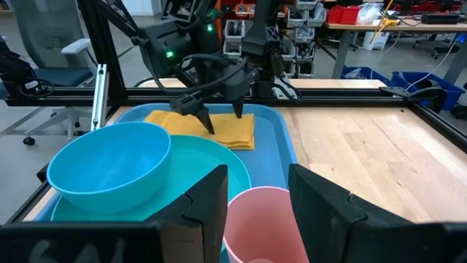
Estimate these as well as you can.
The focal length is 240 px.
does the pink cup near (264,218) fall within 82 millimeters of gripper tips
no

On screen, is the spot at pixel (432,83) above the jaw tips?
yes

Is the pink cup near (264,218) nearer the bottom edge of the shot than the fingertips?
yes

